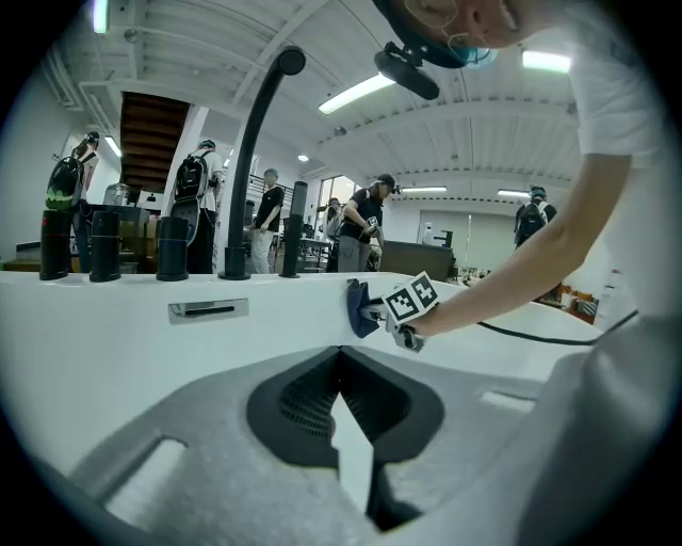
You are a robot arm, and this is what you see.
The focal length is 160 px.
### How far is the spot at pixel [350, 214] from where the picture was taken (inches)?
Around 54.0 inches

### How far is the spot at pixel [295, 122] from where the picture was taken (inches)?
Around 90.2 inches

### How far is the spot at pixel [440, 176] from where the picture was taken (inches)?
Around 126.6 inches

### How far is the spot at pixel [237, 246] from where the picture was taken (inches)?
Around 9.1 inches

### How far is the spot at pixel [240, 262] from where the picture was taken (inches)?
Around 9.3 inches

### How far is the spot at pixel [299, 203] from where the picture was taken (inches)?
Around 11.8 inches

